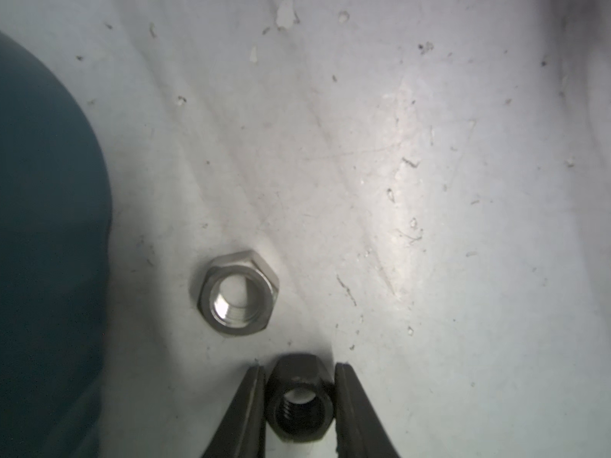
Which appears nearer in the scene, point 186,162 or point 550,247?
point 186,162

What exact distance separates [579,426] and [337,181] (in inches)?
6.09

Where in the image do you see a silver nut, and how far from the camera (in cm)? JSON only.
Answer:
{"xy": [237, 292], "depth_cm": 8.7}

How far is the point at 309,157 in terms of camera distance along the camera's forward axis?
0.085 meters

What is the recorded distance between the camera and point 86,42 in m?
0.070

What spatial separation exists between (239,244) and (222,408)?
0.060 metres

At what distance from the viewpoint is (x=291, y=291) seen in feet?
0.301

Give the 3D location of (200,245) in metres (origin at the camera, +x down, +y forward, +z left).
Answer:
(0.005, 0.084, 0.035)

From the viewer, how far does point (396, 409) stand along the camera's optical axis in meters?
0.107

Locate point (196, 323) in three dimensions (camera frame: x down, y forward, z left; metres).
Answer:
(0.031, 0.088, 0.038)

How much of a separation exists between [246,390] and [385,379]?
0.186 ft

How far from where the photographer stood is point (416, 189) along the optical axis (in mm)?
93

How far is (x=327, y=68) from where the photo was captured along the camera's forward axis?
0.268 feet

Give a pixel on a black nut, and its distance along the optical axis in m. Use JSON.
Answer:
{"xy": [299, 397], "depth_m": 0.096}

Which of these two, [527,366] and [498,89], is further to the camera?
[527,366]

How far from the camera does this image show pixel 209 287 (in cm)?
8.0

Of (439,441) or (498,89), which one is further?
(439,441)

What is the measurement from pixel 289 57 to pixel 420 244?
2.92 inches

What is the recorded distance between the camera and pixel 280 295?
0.091 meters
